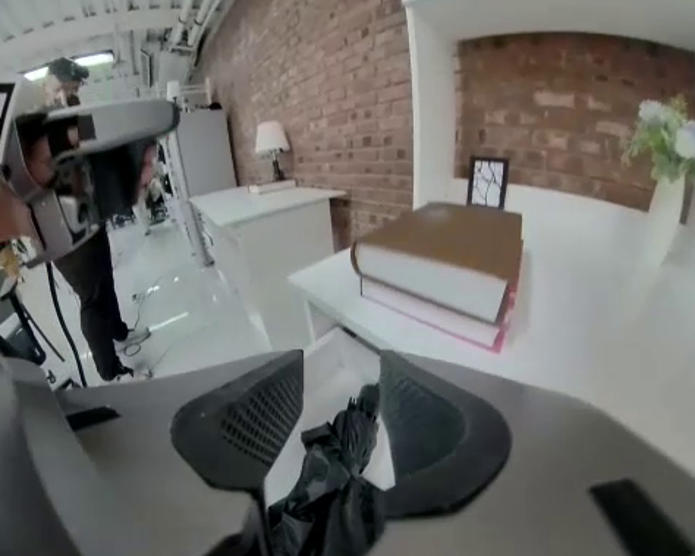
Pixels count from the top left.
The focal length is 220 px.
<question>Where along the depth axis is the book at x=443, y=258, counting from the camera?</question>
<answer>About 188 mm.</answer>
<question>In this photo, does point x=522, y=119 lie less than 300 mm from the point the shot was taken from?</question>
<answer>No.</answer>
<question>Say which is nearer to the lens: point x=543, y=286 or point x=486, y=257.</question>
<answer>Point x=486, y=257.</answer>
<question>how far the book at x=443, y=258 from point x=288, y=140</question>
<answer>About 1417 mm.</answer>
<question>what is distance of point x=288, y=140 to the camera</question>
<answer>About 1219 mm.</answer>
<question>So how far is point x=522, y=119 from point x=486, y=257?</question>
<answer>About 628 mm.</answer>
